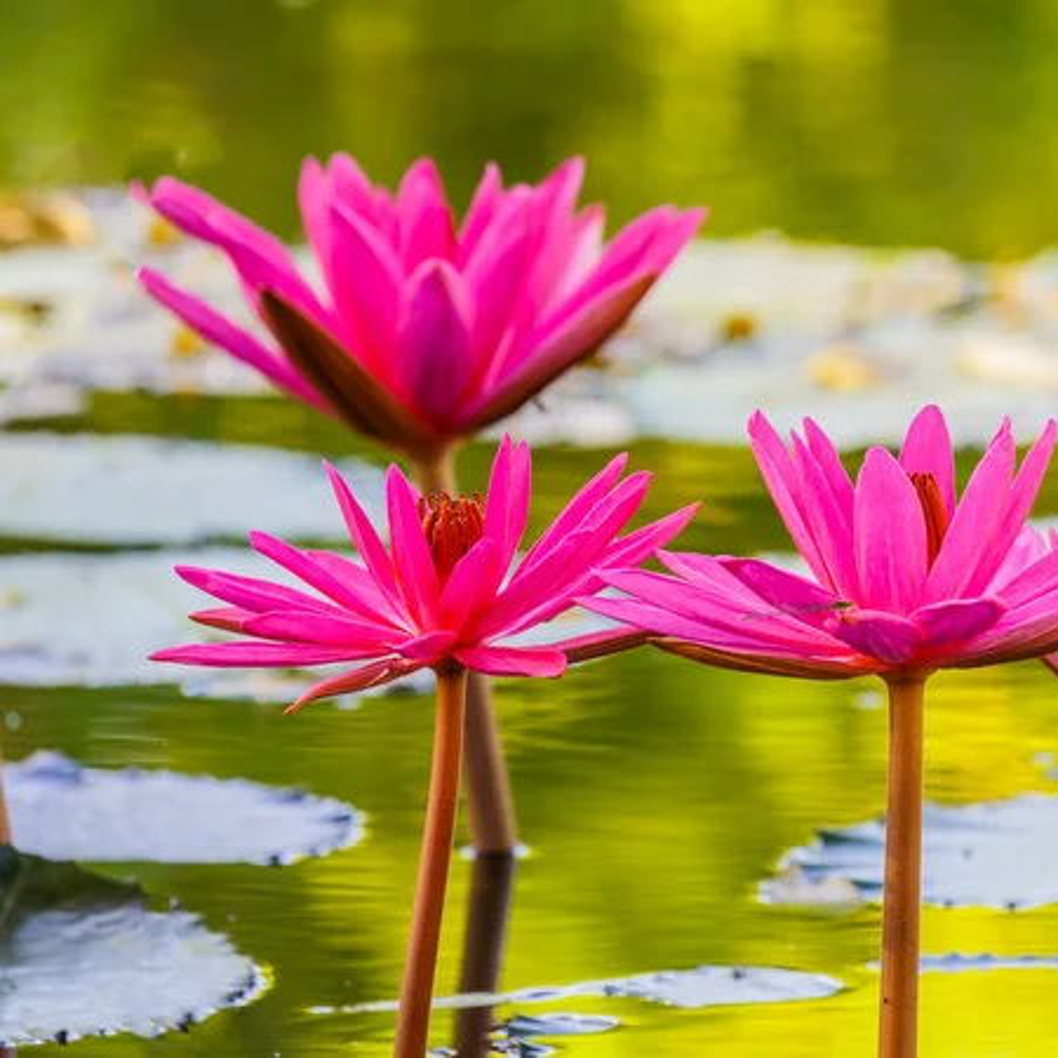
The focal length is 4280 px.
Operator: Planning a pinch grasp on the yellow stamen center at (450,527): how wide is it, in metres? Reply in plain English.
Robot: Just about 0.022 m.
Operator: depth of the pink water lily flower at (904,567)
Give it in metres. Reply in plain English.
Robot: It's 1.051 m away.
Operator: In the actual world, the yellow stamen center at (450,527) is how far from the pink water lily flower at (904,567), in metres? Reply in plain English.
Robot: About 0.129 m apart.
